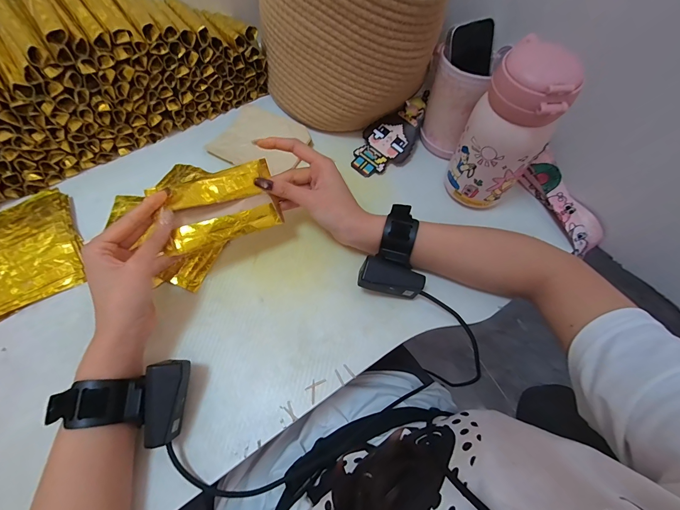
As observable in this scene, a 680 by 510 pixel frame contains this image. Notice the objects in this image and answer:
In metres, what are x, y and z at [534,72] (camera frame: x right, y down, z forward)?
(0.173, -0.162, 0.283)

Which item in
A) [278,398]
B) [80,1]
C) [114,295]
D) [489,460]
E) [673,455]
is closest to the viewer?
[673,455]

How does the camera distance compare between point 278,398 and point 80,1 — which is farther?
point 80,1

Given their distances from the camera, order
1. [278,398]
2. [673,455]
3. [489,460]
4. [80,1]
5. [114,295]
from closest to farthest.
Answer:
[673,455]
[489,460]
[114,295]
[278,398]
[80,1]

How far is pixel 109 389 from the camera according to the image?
26.9 cm

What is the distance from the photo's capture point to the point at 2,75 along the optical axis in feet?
1.12

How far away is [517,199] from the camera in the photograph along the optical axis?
44.2 cm

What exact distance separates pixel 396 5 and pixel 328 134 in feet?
0.64

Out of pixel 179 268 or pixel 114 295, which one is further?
pixel 179 268

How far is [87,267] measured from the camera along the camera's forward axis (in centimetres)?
28.9

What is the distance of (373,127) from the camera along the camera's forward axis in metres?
0.47

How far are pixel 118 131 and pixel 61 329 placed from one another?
0.869ft

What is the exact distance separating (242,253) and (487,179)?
0.31 meters

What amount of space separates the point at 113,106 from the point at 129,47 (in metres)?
0.08

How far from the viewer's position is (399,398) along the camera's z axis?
429mm

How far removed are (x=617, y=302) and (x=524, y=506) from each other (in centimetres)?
20.1

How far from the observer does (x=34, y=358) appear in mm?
339

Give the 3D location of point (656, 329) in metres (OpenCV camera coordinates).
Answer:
(0.250, 0.059, 0.252)

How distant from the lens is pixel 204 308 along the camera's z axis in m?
0.36

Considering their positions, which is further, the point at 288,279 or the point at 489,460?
the point at 288,279

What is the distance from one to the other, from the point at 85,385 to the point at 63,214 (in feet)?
0.80

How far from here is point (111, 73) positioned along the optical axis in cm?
38.3

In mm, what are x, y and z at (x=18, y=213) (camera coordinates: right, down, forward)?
(-409, -53, 405)
